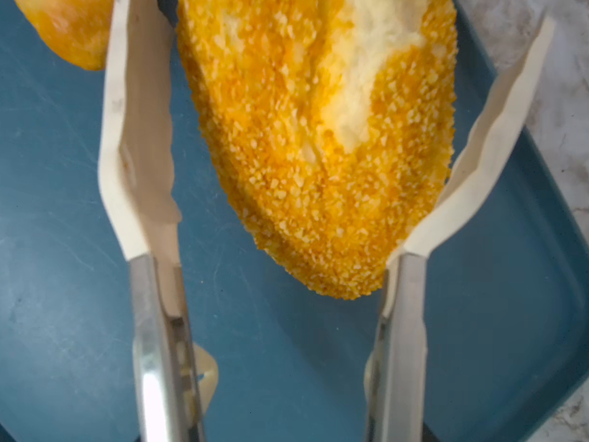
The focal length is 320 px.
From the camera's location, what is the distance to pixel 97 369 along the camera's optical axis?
0.132m

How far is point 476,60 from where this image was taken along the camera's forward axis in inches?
6.22

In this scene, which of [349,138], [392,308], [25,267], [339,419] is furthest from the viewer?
[339,419]

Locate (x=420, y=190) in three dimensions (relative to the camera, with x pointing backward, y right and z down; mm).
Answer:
(-113, 43, -10)

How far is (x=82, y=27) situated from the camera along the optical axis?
102mm

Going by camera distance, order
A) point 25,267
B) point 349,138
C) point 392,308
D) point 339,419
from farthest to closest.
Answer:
point 339,419 → point 25,267 → point 349,138 → point 392,308

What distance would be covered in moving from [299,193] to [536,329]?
0.160 m

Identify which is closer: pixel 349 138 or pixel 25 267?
pixel 349 138

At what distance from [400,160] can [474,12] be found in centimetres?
12.0

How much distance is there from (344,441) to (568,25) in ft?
0.763

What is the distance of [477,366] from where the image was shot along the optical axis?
6.59 inches

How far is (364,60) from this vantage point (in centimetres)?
9.2

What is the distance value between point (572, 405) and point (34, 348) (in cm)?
27.5

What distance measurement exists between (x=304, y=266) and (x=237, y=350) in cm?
5.4

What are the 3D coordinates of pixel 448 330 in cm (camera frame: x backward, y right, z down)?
(-16.4, 7.7, 5.2)

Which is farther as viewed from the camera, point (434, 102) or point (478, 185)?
point (434, 102)

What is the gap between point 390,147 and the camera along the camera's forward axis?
0.100 meters

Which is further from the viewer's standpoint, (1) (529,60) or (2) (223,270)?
(2) (223,270)

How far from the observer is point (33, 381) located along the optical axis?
0.424 feet

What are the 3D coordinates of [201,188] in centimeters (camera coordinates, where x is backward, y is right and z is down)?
(-13.8, -4.0, -1.3)

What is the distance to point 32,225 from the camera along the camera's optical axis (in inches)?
4.99

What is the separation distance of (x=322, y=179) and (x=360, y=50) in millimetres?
35

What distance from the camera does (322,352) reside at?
15.1 cm
